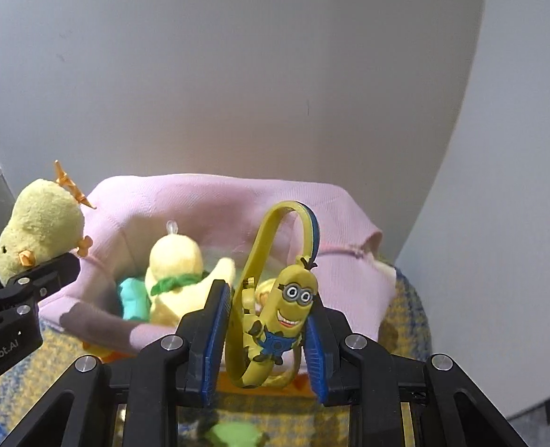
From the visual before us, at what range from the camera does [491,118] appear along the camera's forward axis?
0.244 metres

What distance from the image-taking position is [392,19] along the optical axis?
0.822ft

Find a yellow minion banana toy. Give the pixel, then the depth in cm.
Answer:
(286,309), 9.2 cm

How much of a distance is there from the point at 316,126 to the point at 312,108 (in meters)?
0.025

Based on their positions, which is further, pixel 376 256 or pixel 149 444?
pixel 376 256

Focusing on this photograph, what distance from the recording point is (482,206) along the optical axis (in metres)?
0.269

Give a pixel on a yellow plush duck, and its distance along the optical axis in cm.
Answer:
(176, 267), 26.4 cm

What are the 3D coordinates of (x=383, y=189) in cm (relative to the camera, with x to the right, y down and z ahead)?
(16.3, -5.0, 41.3)

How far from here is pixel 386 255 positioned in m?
0.512

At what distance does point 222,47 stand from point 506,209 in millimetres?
362

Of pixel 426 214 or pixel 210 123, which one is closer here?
pixel 210 123

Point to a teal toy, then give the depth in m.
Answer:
(133, 297), 0.256 m

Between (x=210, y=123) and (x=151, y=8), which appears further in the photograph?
(x=210, y=123)

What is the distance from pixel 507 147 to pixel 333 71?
0.218 m

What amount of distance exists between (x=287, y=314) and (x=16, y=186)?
0.744m

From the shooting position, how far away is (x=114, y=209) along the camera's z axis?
275 mm

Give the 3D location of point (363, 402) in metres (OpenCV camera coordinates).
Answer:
(0.020, 0.040, 0.054)

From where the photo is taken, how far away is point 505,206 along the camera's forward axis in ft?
0.743

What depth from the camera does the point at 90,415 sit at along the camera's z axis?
0.044m

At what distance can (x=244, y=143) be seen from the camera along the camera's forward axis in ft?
1.254
